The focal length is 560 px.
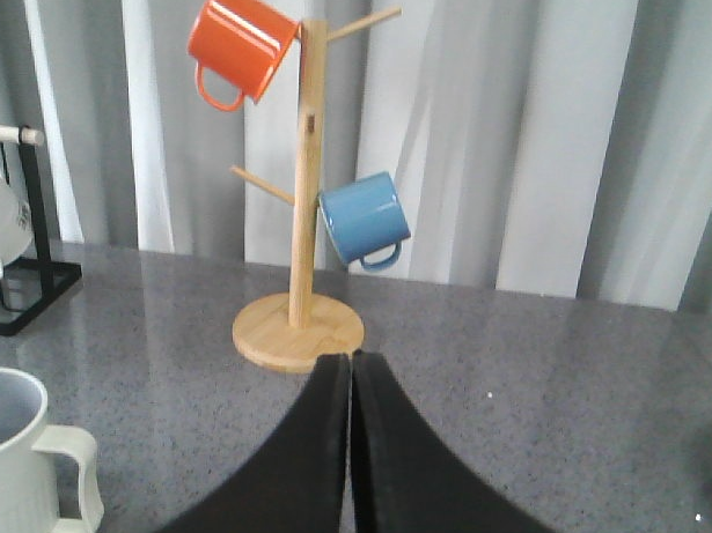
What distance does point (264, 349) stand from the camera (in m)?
0.522

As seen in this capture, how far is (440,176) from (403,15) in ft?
0.572

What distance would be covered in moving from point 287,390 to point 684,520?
309 mm

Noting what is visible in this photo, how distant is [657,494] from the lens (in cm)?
41.6

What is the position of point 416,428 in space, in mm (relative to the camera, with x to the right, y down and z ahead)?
(9, 24, 85)

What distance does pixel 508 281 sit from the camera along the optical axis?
0.696m

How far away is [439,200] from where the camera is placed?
0.660 metres

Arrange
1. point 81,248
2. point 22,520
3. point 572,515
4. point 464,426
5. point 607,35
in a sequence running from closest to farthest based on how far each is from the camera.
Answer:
point 22,520 → point 572,515 → point 464,426 → point 607,35 → point 81,248

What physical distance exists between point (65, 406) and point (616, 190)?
1.938 ft

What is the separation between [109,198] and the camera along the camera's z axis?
722 mm

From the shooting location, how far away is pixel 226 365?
51.5cm

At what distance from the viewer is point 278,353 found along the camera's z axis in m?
0.519

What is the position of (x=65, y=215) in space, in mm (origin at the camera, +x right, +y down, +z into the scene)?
(-361, -63, 709)

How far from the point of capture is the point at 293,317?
557 millimetres

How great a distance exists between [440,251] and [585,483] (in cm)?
32.7

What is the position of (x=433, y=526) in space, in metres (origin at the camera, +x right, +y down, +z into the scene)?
(0.008, 0.027, 0.060)

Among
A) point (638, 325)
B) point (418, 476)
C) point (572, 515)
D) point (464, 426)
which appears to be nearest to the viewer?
point (418, 476)

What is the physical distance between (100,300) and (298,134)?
0.288 metres

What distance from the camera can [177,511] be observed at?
374 millimetres

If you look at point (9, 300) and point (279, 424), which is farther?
point (9, 300)

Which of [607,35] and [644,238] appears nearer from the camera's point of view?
[607,35]

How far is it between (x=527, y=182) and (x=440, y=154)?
0.103 m

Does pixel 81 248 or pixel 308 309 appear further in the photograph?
pixel 81 248
